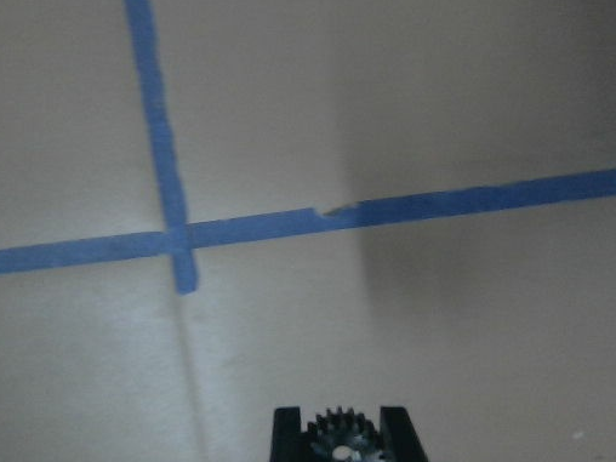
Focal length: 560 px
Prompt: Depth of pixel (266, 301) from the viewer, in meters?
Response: Its depth is about 0.226 meters.

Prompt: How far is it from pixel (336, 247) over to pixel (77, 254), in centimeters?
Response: Around 10.5 centimeters, point to point.

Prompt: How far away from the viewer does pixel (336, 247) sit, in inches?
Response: It's 8.7 inches away.

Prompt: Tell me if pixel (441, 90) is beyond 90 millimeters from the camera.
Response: yes

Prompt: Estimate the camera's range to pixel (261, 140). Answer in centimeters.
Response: It's about 21.7 centimeters away.

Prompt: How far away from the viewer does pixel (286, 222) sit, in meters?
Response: Looks like 0.221 meters.

